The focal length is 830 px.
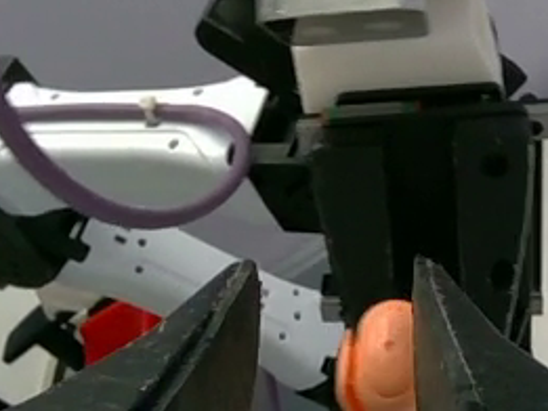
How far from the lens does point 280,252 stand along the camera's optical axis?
97.7 centimetres

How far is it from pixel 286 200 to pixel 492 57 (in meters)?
0.160

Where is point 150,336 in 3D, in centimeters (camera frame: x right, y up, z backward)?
(-1.6, -1.7, -11.0)

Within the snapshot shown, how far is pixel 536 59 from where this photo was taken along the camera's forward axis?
2.589 ft

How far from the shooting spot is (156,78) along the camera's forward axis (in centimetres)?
80.7

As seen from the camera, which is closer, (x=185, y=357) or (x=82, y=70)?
(x=185, y=357)

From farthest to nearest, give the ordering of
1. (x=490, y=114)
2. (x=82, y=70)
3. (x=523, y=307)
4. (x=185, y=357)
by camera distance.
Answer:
(x=82, y=70) → (x=523, y=307) → (x=490, y=114) → (x=185, y=357)

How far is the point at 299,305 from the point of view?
0.592 metres

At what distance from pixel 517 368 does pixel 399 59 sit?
0.512ft

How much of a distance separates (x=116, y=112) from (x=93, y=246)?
13.3 centimetres

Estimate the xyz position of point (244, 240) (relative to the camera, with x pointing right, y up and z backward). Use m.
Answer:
(-0.032, -0.039, -0.963)

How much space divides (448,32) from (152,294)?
0.371m

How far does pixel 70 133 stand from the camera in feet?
1.444

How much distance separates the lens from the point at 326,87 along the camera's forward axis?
248mm

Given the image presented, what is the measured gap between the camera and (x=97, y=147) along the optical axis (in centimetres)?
42.5

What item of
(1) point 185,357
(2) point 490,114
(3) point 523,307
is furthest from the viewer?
(3) point 523,307

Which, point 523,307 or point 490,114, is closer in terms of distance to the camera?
point 490,114

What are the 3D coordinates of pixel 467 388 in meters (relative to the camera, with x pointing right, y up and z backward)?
(0.021, -0.020, -0.088)

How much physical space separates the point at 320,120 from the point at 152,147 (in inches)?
6.98

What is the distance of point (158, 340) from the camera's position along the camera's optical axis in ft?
0.353

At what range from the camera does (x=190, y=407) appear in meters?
0.098

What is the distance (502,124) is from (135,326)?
0.854m
